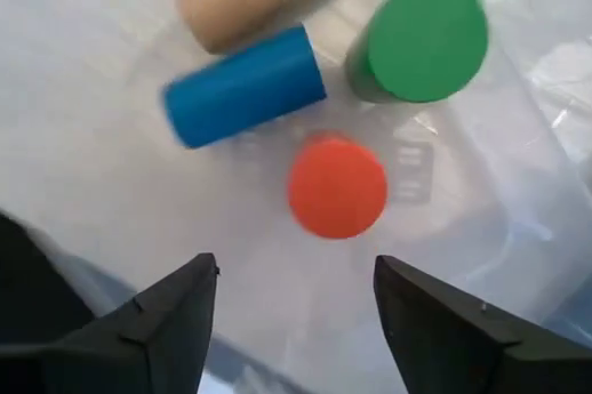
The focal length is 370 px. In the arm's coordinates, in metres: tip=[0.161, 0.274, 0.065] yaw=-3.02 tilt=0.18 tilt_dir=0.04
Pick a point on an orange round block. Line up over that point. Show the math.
Orange round block: pixel (337, 187)
Going straight down, the gripper lands at: (314, 193)
Offset right in the picture ≈ 0.009 m
Offset up in the picture ≈ 0.024 m
Picture right, in the arm's axes = (cos(yaw), sin(yaw)) = (cos(-3.02), sin(-3.02)) = (-0.993, -0.121)
Picture up, in the arm's axes = (-sin(yaw), cos(yaw)) = (0.121, -0.993)
Move = offset right × picture right + offset up × picture up = 0.009 × (-0.993, -0.121) + 0.024 × (0.121, -0.993) = (-0.006, -0.025) m
Goal = tip + move = (0.161, 0.274) + (-0.006, -0.025) = (0.155, 0.249) m
Distance to move = √((-0.006)² + (-0.025)²) = 0.026 m
Already lined up (within 0.02 m)? 0.026 ≥ 0.02, so no
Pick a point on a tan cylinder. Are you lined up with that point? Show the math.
Tan cylinder: pixel (225, 22)
Going straight down, the gripper lands at: (314, 193)
Offset right in the picture ≈ -0.034 m
Offset up in the picture ≈ 0.071 m
Picture right, in the arm's axes = (cos(yaw), sin(yaw)) = (cos(-3.02), sin(-3.02)) = (-0.993, -0.121)
Picture up, in the arm's axes = (-sin(yaw), cos(yaw)) = (0.121, -0.993)
Move = offset right × picture right + offset up × picture up = -0.034 × (-0.993, -0.121) + 0.071 × (0.121, -0.993) = (0.042, -0.066) m
Goal = tip + move = (0.161, 0.274) + (0.042, -0.066) = (0.203, 0.208) m
Distance to move = √(0.042² + (-0.066)²) = 0.078 m
Lined up (within 0.02 m)? 0.078 ≥ 0.02, so no
